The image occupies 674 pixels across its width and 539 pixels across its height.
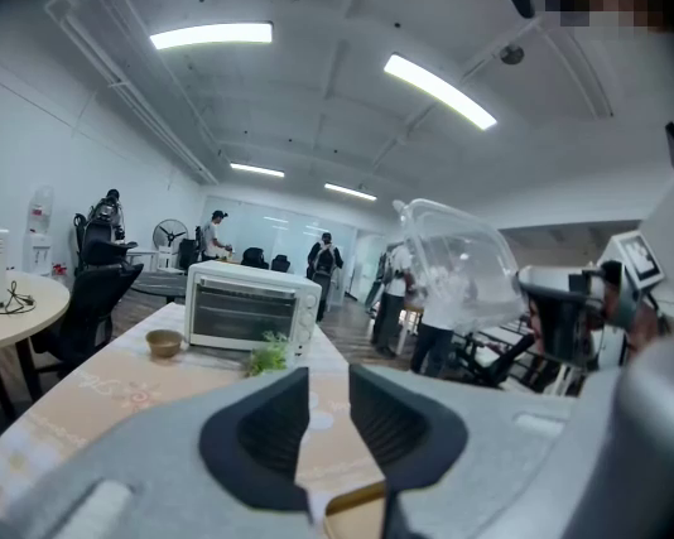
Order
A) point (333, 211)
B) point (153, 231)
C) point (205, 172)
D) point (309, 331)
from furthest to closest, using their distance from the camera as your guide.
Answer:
point (333, 211) > point (205, 172) > point (153, 231) > point (309, 331)

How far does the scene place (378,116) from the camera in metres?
2.691

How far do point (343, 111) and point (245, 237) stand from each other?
11.790 feet

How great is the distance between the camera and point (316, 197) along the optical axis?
16.247 feet

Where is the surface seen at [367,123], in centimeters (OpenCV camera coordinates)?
(58.4, -258.7, 289.2)

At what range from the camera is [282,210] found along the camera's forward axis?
15.541 feet

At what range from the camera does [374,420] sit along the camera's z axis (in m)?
0.079

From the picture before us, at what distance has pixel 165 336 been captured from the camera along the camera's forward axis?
43.6cm

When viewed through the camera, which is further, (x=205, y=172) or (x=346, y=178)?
(x=346, y=178)

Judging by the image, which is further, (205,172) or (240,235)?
(240,235)

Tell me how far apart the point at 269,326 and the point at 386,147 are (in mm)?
4130

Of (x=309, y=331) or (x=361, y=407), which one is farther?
(x=309, y=331)

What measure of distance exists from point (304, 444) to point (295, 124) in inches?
170.93

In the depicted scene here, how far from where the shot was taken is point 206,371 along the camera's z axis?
0.405 m

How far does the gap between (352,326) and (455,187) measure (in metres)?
3.455

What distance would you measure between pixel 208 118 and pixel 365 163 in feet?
12.004

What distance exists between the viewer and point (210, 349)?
0.515 meters

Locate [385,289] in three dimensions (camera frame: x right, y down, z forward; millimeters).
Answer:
(691, 285, 2669)

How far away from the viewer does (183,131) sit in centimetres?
251.1

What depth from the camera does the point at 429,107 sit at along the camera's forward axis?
5.907 feet

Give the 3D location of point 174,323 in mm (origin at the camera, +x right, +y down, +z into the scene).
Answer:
(-640, 217, 589)

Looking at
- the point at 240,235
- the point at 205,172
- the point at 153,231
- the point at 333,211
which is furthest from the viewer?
the point at 333,211

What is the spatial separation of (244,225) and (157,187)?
2219 mm
